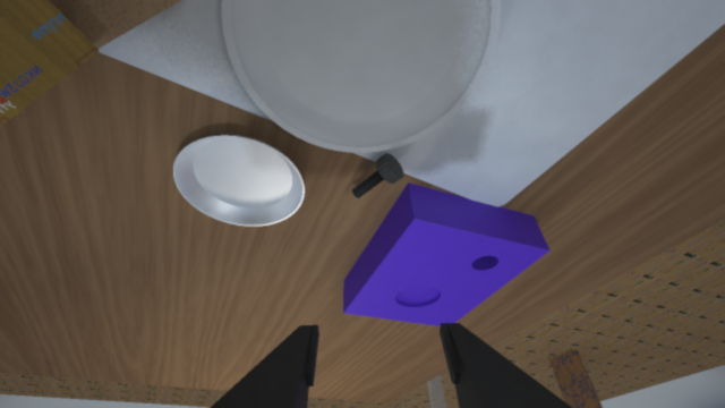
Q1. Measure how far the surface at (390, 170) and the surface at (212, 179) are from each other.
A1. About 12 cm

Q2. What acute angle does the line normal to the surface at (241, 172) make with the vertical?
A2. About 0 degrees

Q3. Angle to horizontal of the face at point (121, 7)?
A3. About 0 degrees

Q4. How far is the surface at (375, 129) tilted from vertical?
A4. About 68 degrees

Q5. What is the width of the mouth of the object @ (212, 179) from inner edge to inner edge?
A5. About 8 cm

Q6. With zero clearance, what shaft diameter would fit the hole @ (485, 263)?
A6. About 2 cm

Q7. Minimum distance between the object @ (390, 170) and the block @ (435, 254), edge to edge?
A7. About 2 cm

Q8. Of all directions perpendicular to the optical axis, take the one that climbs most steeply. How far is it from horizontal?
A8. About 48 degrees

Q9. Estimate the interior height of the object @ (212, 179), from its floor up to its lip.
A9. About 1 cm

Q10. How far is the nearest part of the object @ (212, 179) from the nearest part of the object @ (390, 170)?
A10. About 3 cm

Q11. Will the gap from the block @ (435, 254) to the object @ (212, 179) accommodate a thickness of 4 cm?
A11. Yes

